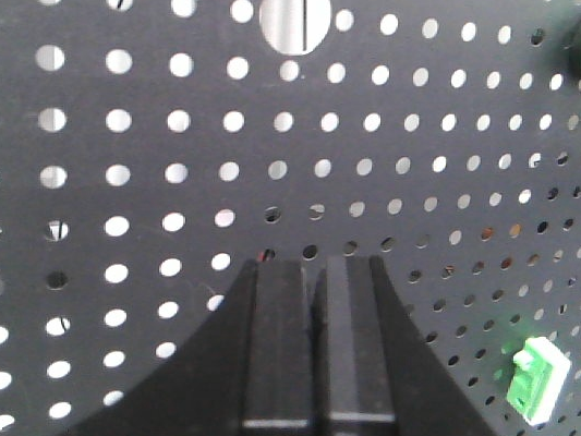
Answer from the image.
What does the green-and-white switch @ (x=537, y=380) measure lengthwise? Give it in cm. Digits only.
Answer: 3.9
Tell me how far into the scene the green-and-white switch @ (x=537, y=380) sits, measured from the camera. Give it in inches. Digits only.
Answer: 9.7
